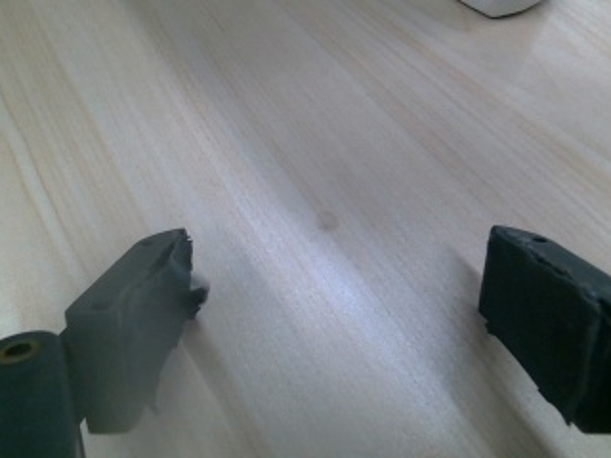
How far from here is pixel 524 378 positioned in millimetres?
96

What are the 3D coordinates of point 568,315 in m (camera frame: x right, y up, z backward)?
(0.043, -0.014, -0.068)

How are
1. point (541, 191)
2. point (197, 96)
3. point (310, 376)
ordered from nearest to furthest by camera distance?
point (310, 376) < point (541, 191) < point (197, 96)

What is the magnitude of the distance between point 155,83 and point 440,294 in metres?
0.12

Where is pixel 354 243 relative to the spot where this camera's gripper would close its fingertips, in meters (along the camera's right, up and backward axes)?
(0.006, 0.003, -0.001)

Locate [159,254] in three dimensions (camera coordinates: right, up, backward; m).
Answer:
(-0.027, -0.005, -0.075)

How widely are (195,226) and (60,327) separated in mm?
43

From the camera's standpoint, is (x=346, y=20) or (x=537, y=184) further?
(x=346, y=20)

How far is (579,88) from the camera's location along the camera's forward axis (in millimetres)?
136

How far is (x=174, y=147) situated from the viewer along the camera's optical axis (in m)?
0.13

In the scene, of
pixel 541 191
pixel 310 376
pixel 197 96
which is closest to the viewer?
pixel 310 376

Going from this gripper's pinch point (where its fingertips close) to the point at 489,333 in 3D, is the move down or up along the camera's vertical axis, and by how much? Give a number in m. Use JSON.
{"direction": "down", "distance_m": 0.019}

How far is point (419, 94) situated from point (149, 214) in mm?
94

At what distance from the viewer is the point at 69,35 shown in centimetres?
15.9

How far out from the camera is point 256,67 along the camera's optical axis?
146 mm

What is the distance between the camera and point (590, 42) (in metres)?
0.14

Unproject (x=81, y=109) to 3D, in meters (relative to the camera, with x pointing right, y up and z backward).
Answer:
(-0.077, 0.041, -0.140)

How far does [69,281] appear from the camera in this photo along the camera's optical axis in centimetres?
11.1

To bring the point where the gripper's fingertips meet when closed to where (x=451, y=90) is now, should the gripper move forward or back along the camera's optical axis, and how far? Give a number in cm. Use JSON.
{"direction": "forward", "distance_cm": 2.5}

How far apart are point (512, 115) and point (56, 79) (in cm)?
15.8

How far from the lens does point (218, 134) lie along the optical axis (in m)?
0.13

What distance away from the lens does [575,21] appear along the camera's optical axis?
0.494 feet

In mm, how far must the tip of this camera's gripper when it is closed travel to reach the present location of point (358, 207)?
16

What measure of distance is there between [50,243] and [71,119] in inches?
1.85

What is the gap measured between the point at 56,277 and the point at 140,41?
95mm
